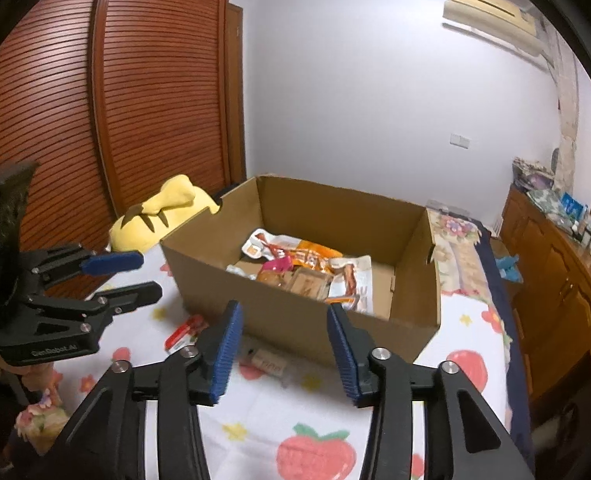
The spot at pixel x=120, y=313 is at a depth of 5.0 inches.
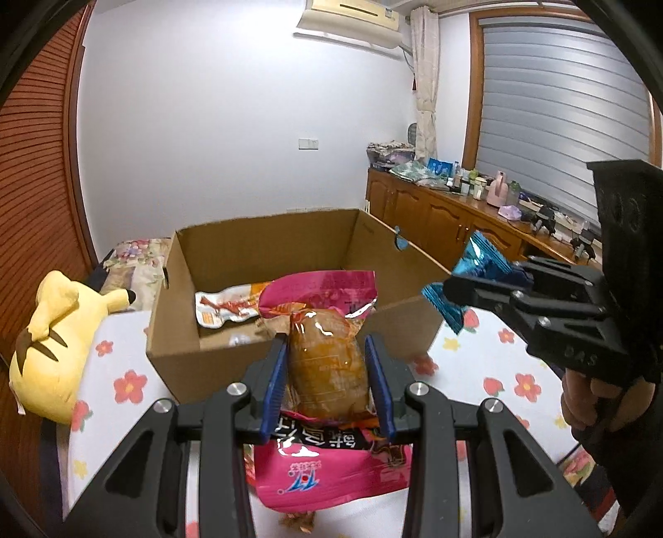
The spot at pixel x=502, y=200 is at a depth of 51.1 inches.
